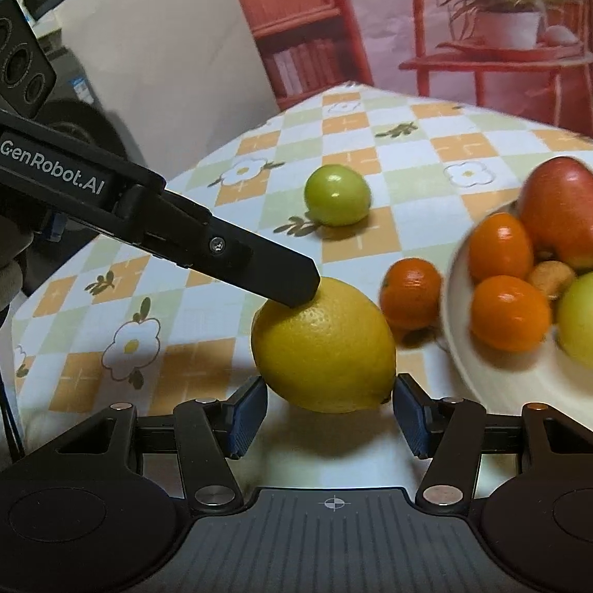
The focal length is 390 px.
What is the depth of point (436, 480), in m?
0.06
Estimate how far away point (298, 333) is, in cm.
12.3
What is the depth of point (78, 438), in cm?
6.7
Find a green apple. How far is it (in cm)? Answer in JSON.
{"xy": [338, 194], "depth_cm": 26.2}
